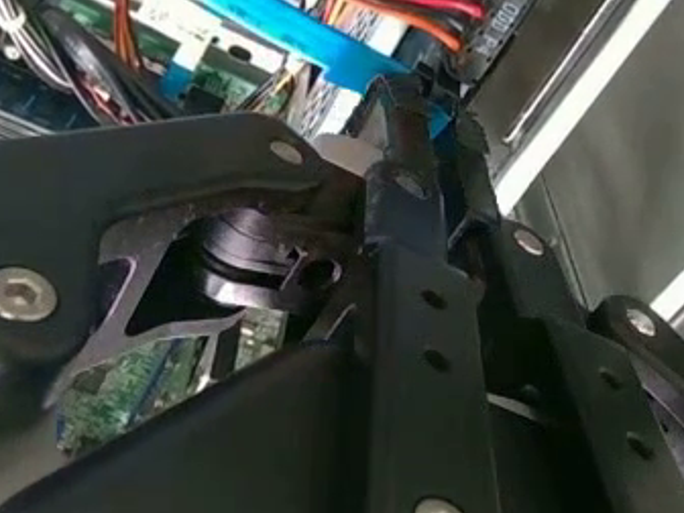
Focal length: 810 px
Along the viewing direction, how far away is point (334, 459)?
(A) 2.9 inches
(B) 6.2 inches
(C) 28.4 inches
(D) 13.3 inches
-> (A)
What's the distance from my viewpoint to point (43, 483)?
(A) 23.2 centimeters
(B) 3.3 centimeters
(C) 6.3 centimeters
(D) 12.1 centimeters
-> (C)
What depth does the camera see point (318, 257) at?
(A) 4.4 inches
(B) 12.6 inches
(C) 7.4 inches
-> (A)
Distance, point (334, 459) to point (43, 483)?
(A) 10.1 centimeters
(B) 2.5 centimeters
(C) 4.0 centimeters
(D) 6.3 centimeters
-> (B)
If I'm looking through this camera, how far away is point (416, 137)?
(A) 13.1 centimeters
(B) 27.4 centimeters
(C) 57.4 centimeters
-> (A)
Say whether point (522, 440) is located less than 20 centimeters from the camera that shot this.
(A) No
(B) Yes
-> (B)
